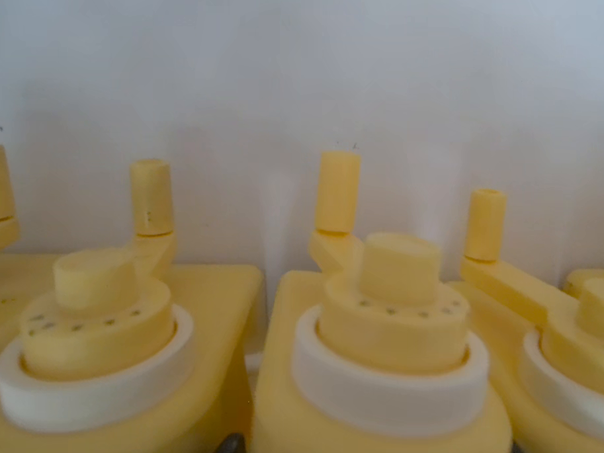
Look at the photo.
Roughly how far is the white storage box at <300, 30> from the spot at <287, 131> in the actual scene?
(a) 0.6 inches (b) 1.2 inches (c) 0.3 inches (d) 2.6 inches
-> b
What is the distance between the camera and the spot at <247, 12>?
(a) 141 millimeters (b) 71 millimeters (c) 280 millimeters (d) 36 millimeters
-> a
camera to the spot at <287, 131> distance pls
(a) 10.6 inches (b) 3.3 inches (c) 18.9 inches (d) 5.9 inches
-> d
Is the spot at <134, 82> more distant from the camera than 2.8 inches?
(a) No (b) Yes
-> b
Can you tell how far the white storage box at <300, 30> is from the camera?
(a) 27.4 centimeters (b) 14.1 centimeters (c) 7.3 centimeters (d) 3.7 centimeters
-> b
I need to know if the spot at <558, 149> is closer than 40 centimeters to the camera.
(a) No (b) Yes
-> b
